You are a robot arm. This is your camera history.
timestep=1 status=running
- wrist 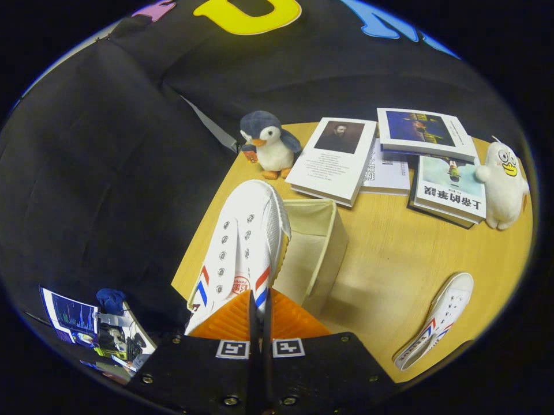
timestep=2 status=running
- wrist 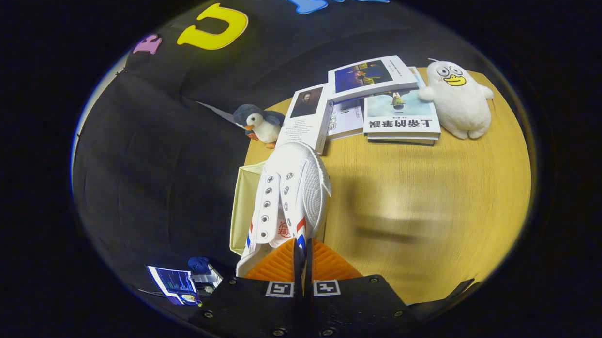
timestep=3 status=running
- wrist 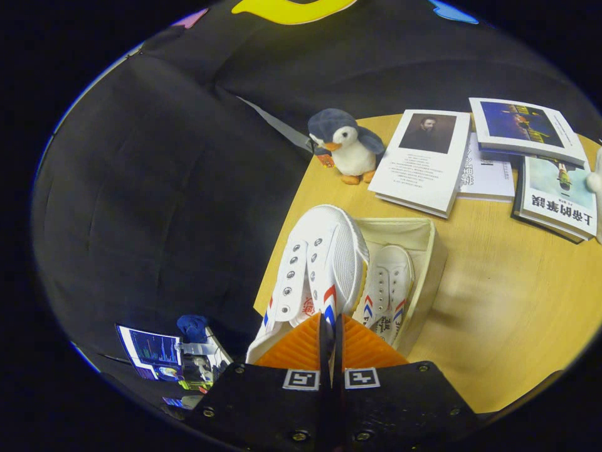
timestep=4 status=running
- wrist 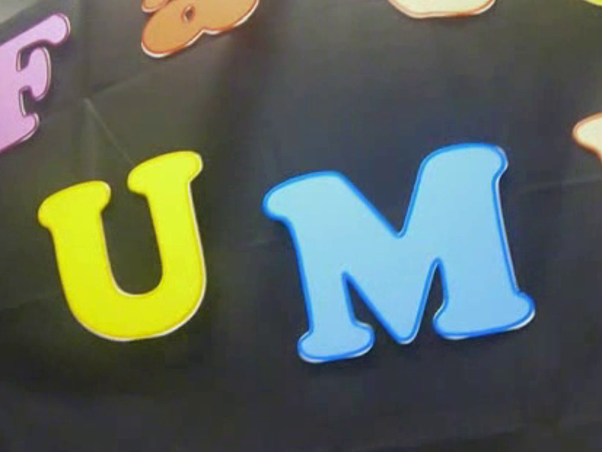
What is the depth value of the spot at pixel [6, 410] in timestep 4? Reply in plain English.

Relative to the camera, the spot at pixel [6, 410] in timestep 4 sits at a depth of 79 cm.

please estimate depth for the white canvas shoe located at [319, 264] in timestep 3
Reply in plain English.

The distance from the camera to the white canvas shoe located at [319, 264] in timestep 3 is 15 cm.

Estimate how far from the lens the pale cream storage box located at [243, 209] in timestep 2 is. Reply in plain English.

The camera is separated from the pale cream storage box located at [243, 209] in timestep 2 by 40 cm.

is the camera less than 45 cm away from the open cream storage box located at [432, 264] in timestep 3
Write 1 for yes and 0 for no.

1

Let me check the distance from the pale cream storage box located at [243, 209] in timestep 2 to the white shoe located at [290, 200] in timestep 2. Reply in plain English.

Taking depth into account, the pale cream storage box located at [243, 209] in timestep 2 and the white shoe located at [290, 200] in timestep 2 are 31 cm apart.

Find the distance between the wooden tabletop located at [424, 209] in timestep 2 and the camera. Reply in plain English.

The camera is separated from the wooden tabletop located at [424, 209] in timestep 2 by 24 cm.

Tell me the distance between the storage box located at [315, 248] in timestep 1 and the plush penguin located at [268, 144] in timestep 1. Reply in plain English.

The Euclidean distance from the storage box located at [315, 248] in timestep 1 to the plush penguin located at [268, 144] in timestep 1 measures 30 cm.

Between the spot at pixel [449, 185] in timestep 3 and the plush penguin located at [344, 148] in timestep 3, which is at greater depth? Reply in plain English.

Looking at the spot at pixel [449, 185] in timestep 3 and the plush penguin located at [344, 148] in timestep 3, the one further back is the plush penguin located at [344, 148] in timestep 3.

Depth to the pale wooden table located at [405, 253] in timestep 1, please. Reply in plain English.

Along the camera's viewing axis, the pale wooden table located at [405, 253] in timestep 1 is 30 cm out.

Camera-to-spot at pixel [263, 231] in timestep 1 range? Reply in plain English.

The depth of the spot at pixel [263, 231] in timestep 1 is 14 cm.

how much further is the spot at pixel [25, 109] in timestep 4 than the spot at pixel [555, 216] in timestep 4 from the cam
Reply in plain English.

Along the optical axis, the spot at pixel [25, 109] in timestep 4 is offset behind the spot at pixel [555, 216] in timestep 4 by 23 cm.

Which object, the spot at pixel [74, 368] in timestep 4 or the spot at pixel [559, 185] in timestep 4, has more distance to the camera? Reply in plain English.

When the spot at pixel [74, 368] in timestep 4 and the spot at pixel [559, 185] in timestep 4 are compared by camera distance, the farther is the spot at pixel [74, 368] in timestep 4.

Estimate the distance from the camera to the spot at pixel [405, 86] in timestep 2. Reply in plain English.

In camera coordinates, the spot at pixel [405, 86] in timestep 2 has a depth of 25 cm.

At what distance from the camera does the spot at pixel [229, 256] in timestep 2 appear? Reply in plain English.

The spot at pixel [229, 256] in timestep 2 sits 97 cm from the camera.

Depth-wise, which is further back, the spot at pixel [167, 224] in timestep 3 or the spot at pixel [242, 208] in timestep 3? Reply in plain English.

Looking at the spot at pixel [167, 224] in timestep 3 and the spot at pixel [242, 208] in timestep 3, the one further back is the spot at pixel [242, 208] in timestep 3.

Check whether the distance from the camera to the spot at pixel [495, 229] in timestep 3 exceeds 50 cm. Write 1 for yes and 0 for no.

0

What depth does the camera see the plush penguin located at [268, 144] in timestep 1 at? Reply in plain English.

The estimated depth of the plush penguin located at [268, 144] in timestep 1 from the camera is 43 cm.

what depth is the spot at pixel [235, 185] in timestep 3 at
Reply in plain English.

From the lens, the spot at pixel [235, 185] in timestep 3 is about 88 cm away.

